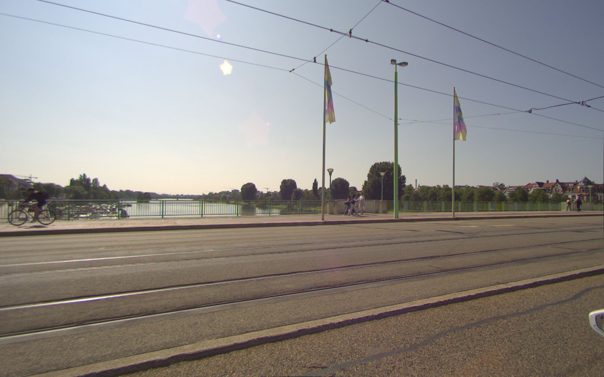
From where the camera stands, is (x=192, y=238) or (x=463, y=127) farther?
(x=463, y=127)

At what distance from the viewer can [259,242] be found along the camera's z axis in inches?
341

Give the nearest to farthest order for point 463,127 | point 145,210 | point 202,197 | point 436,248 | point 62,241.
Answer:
1. point 436,248
2. point 62,241
3. point 145,210
4. point 202,197
5. point 463,127

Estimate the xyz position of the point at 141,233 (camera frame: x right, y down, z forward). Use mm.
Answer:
(-6352, 1600, 12101)

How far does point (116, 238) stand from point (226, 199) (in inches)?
427

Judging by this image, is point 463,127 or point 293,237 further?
point 463,127

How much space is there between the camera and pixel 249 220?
16536 millimetres

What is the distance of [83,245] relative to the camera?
8.86 m

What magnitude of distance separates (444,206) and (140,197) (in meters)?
27.0

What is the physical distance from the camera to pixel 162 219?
16447 millimetres

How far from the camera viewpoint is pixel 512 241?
957 cm

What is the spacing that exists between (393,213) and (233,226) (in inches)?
470

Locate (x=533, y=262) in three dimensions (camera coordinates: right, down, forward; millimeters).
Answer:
(4875, 1459, 6586)

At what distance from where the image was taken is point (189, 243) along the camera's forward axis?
8418 mm

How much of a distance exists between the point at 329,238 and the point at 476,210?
2558cm

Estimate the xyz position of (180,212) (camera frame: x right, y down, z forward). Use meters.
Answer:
(-7.95, 1.32, 19.82)

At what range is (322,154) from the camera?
19.1 meters

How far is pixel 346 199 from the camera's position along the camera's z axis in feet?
77.9

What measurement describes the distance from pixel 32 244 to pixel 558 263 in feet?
44.9

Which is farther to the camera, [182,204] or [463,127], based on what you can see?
[463,127]

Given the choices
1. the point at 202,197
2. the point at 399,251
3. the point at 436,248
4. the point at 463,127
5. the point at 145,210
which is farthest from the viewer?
the point at 463,127

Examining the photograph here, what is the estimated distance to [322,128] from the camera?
1921 cm

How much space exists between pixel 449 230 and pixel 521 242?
303 centimetres
